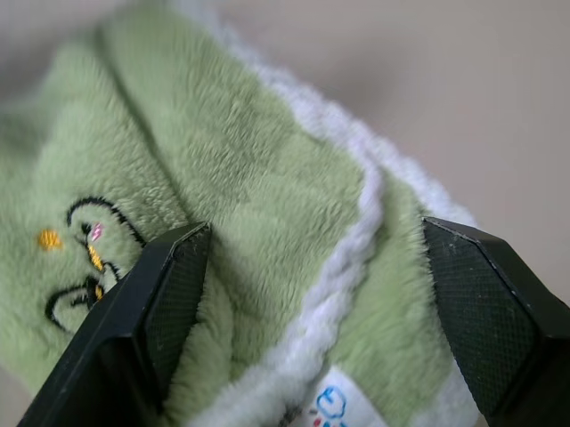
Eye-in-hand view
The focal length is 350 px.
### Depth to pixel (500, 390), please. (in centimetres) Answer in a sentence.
From the viewpoint of this photo, pixel (500, 390) is 6.6 centimetres away.

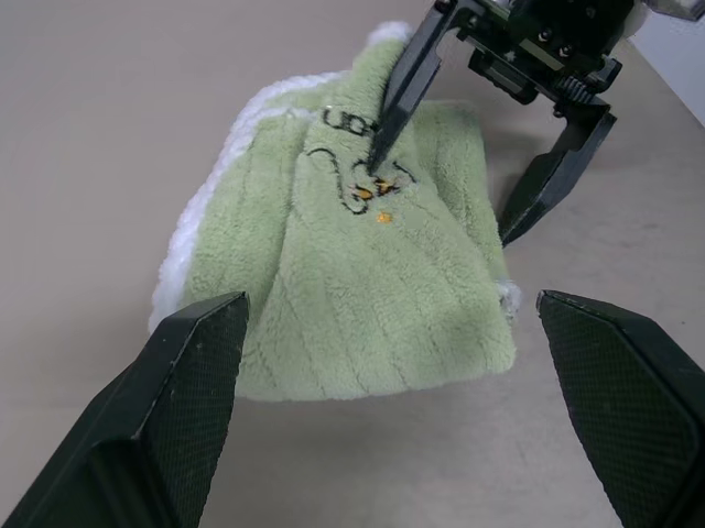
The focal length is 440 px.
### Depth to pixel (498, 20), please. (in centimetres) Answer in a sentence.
From the viewpoint of this photo, pixel (498, 20) is 16.7 centimetres away.

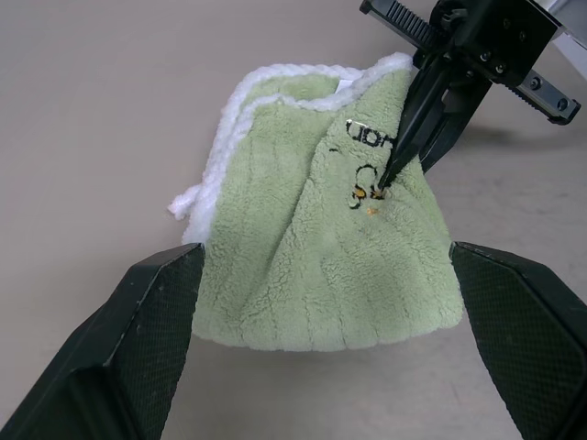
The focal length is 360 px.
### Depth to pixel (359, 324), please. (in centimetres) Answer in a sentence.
From the viewpoint of this photo, pixel (359, 324) is 14.4 centimetres away.

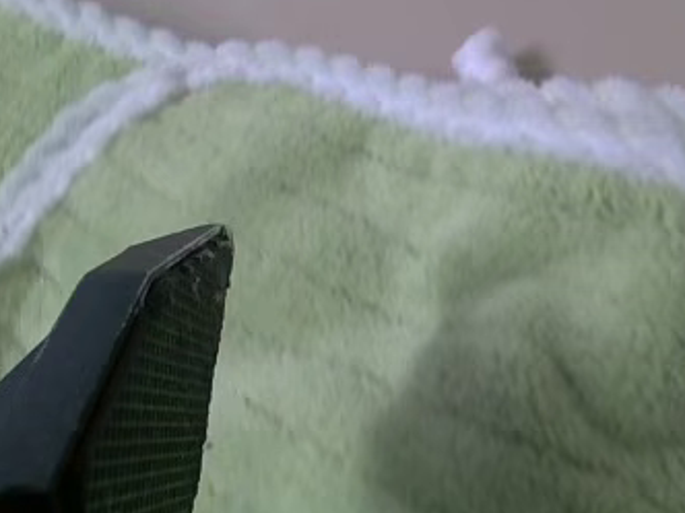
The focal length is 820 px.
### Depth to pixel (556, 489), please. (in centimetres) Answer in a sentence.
From the viewpoint of this photo, pixel (556, 489) is 10.0 centimetres away.

